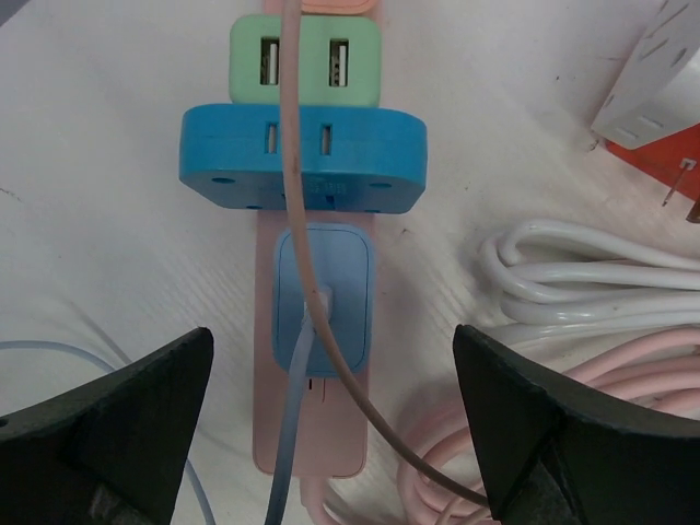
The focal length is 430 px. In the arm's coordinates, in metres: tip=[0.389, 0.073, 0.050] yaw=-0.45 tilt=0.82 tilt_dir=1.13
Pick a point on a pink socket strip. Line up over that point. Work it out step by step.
Pink socket strip: at (313, 436)
Spot straight below the gripper: (333, 336)
Offset right in the picture ≈ -0.009 m
Offset up in the picture ≈ -0.042 m
Picture right, in the arm's axes = (cos(yaw), sin(yaw)) = (cos(-0.45), sin(-0.45)) = (0.900, -0.435)
Picture up, in the arm's axes = (-sin(yaw), cos(yaw)) = (0.435, 0.900)
Move = offset right · picture right + offset up · picture up = -0.009 · (0.900, -0.435) + (-0.042) · (0.435, 0.900) = (-0.026, -0.034) m
Goal = tip + move = (0.389, 0.073) + (-0.026, -0.034) = (0.363, 0.039) m
Distance to move = √((-0.026)² + (-0.034)²) = 0.043 m
Lined up to begin with (within 0.02 m)? 0.043 ≥ 0.02, so no
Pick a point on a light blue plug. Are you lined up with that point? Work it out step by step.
Light blue plug: at (339, 278)
Spot straight below the gripper: (333, 336)
Offset right in the picture ≈ 0.003 m
Offset up in the picture ≈ 0.021 m
Picture right, in the arm's axes = (cos(yaw), sin(yaw)) = (cos(-0.45), sin(-0.45)) = (0.900, -0.435)
Picture up, in the arm's axes = (-sin(yaw), cos(yaw)) = (0.435, 0.900)
Move = offset right · picture right + offset up · picture up = 0.003 · (0.900, -0.435) + 0.021 · (0.435, 0.900) = (0.012, 0.018) m
Goal = tip + move = (0.389, 0.073) + (0.012, 0.018) = (0.401, 0.091) m
Distance to move = √(0.012² + 0.018²) = 0.022 m
Lined up (within 0.02 m)? 0.022 ≥ 0.02, so no
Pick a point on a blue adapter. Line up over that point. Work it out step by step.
Blue adapter: at (307, 156)
Spot straight below the gripper: (333, 336)
Offset right in the picture ≈ -0.004 m
Offset up in the picture ≈ 0.050 m
Picture right, in the arm's axes = (cos(yaw), sin(yaw)) = (cos(-0.45), sin(-0.45)) = (0.900, -0.435)
Picture up, in the arm's axes = (-sin(yaw), cos(yaw)) = (0.435, 0.900)
Move = offset right · picture right + offset up · picture up = -0.004 · (0.900, -0.435) + 0.050 · (0.435, 0.900) = (0.018, 0.047) m
Goal = tip + move = (0.389, 0.073) + (0.018, 0.047) = (0.407, 0.120) m
Distance to move = √(0.018² + 0.047²) = 0.050 m
Lined up to begin with (within 0.02 m)? 0.050 ≥ 0.02, so no
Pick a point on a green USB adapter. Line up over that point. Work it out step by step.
Green USB adapter: at (303, 60)
Spot straight below the gripper: (333, 336)
Offset right in the picture ≈ -0.007 m
Offset up in the picture ≈ 0.078 m
Picture right, in the arm's axes = (cos(yaw), sin(yaw)) = (cos(-0.45), sin(-0.45)) = (0.900, -0.435)
Picture up, in the arm's axes = (-sin(yaw), cos(yaw)) = (0.435, 0.900)
Move = offset right · picture right + offset up · picture up = -0.007 · (0.900, -0.435) + 0.078 · (0.435, 0.900) = (0.028, 0.073) m
Goal = tip + move = (0.389, 0.073) + (0.028, 0.073) = (0.417, 0.146) m
Distance to move = √(0.028² + 0.073²) = 0.078 m
Lined up to begin with (within 0.02 m)? 0.078 ≥ 0.02, so no
